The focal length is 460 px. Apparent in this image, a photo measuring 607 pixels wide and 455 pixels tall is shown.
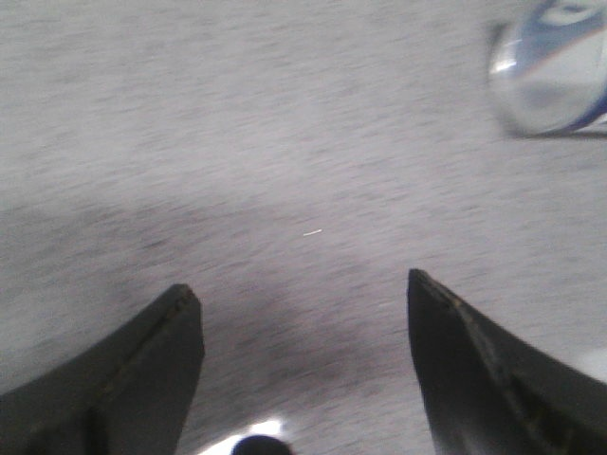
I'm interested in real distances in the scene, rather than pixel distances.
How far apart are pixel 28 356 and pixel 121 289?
0.132 ft

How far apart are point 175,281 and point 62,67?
0.366 ft

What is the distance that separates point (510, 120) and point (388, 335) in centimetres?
15.0

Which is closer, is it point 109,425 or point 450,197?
point 109,425

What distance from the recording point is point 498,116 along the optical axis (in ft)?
0.922

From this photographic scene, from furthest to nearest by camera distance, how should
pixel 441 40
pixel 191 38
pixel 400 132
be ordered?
pixel 441 40 → pixel 400 132 → pixel 191 38

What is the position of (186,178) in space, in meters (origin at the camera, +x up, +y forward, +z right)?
(0.013, 0.216, -0.055)

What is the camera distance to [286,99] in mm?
244

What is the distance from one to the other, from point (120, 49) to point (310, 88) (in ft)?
0.314

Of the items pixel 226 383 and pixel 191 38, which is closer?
pixel 226 383

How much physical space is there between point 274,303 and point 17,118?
13.8 centimetres

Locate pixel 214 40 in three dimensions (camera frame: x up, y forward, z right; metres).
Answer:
(0.086, 0.242, -0.046)

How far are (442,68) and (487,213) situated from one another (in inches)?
3.61

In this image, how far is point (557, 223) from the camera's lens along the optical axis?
0.271m

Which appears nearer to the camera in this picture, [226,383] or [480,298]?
[226,383]

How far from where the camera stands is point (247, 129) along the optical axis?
0.233m

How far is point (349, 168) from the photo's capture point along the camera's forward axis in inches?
9.57

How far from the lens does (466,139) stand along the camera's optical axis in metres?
0.269

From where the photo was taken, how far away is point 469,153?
0.267 meters

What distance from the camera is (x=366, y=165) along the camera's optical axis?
246mm

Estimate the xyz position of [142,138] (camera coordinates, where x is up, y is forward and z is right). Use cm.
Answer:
(3.1, 21.6, -7.5)

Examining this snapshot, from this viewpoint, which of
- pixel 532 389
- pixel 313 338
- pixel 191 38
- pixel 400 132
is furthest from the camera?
pixel 400 132

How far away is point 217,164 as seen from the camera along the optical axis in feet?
0.732
